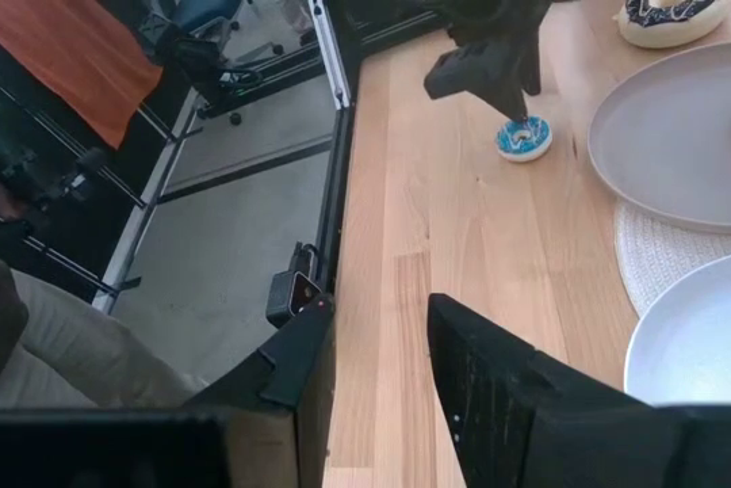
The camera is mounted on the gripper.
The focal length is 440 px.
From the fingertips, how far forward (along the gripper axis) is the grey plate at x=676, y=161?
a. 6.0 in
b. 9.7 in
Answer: b.
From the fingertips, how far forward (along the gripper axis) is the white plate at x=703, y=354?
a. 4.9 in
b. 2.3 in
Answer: a.
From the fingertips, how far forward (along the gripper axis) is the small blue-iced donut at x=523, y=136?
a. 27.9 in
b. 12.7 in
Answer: b.
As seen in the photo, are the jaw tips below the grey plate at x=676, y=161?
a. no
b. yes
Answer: b.
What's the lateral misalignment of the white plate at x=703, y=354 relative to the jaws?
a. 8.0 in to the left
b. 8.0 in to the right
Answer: b.
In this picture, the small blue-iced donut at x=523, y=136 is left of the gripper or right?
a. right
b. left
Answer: a.
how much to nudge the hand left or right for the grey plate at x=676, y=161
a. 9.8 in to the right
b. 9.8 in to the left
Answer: a.
